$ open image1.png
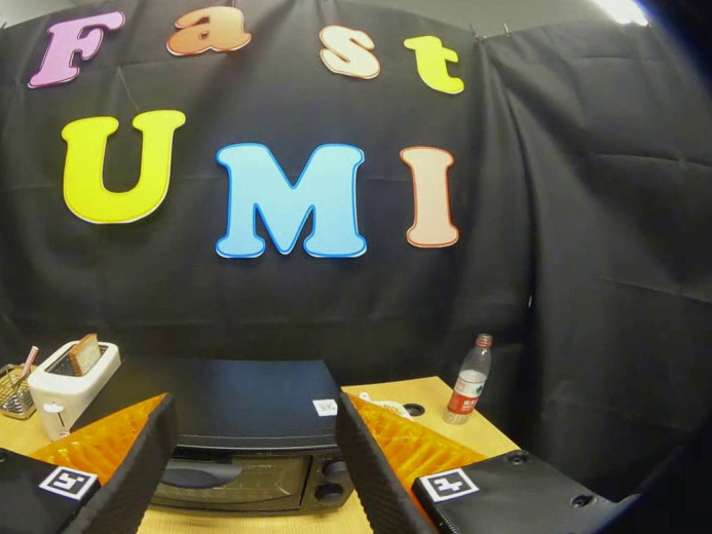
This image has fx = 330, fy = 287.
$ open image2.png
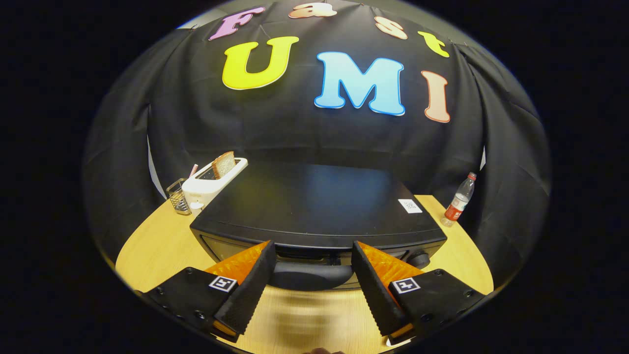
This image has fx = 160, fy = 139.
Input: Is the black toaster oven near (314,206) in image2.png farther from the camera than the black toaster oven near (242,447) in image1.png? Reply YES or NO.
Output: NO
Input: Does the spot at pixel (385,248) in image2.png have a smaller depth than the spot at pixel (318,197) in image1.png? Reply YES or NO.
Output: YES
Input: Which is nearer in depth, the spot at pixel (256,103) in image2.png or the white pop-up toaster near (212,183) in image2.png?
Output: the white pop-up toaster near (212,183) in image2.png
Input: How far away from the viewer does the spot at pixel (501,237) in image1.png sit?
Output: 0.904 m
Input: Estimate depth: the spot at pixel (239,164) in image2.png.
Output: 0.381 m
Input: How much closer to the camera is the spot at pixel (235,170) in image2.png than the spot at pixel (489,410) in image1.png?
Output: 0.574 m
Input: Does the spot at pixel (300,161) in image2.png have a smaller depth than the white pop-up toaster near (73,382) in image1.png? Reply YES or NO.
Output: NO
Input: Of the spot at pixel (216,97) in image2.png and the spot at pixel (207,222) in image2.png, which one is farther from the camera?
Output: the spot at pixel (216,97) in image2.png
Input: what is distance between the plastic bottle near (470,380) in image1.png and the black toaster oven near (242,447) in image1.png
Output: 0.486 m
